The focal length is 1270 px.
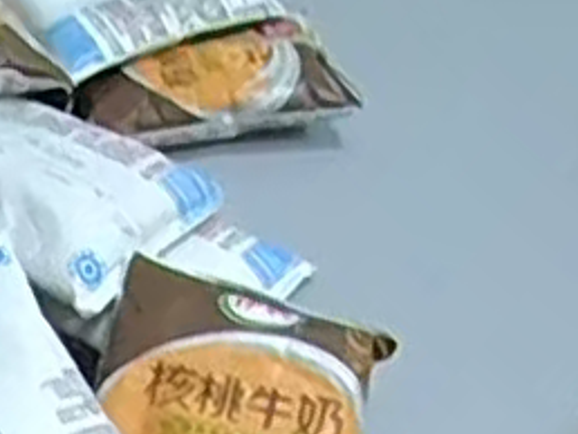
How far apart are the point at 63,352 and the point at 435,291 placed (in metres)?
0.528

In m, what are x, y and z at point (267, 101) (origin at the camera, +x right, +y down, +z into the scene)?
(-0.009, -0.050, 0.548)

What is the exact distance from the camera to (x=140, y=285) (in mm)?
447

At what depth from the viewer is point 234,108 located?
54.4cm

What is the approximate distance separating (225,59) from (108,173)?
0.357 ft

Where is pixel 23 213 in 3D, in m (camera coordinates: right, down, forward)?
(-0.095, -0.001, 0.447)

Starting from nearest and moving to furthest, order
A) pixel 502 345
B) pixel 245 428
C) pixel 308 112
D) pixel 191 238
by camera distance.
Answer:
pixel 245 428 → pixel 191 238 → pixel 308 112 → pixel 502 345

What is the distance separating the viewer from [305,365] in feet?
1.399

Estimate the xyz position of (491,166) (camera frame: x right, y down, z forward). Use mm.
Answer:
(132, -33, 848)

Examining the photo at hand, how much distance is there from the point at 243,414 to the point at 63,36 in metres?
0.215

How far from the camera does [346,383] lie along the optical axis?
426mm

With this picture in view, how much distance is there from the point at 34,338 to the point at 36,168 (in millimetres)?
83

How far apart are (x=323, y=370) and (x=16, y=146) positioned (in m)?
0.147

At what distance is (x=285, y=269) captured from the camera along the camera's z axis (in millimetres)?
497

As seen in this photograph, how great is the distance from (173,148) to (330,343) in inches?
5.83

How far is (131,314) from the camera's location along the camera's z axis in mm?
437

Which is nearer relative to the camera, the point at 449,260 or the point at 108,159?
the point at 108,159

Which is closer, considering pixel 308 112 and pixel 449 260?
pixel 308 112

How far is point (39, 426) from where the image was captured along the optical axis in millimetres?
382

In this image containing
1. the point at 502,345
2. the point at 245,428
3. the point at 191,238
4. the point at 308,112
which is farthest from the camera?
the point at 502,345

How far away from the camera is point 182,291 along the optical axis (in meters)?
0.448

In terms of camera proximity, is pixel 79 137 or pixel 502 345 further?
pixel 502 345

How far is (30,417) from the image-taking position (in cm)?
38.3
